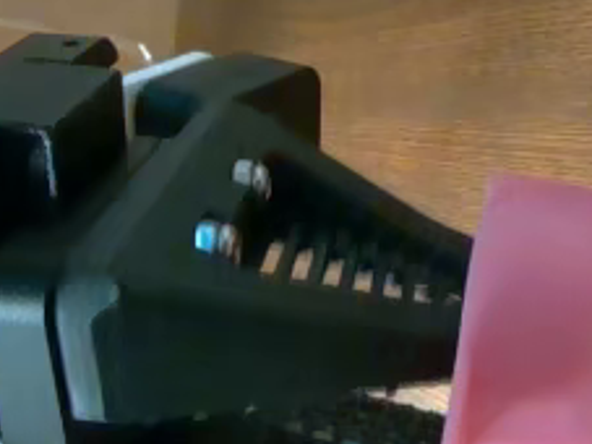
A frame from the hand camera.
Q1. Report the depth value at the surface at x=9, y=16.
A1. 82.0 centimeters

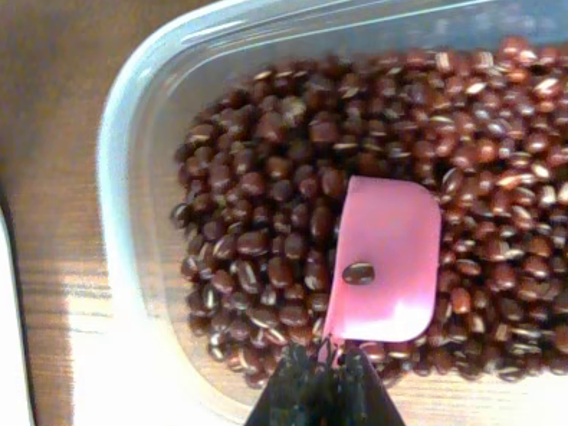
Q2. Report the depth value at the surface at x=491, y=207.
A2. 11.8 centimeters

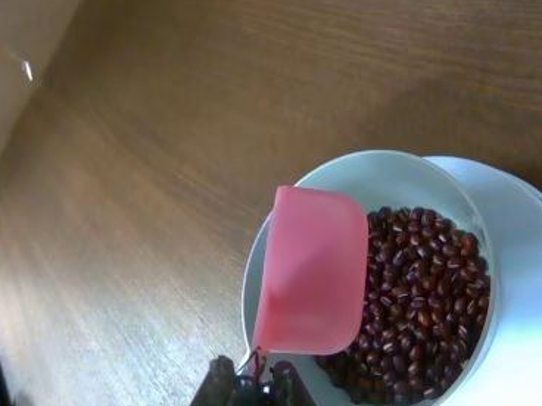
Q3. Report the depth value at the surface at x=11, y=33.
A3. 79.9 centimeters

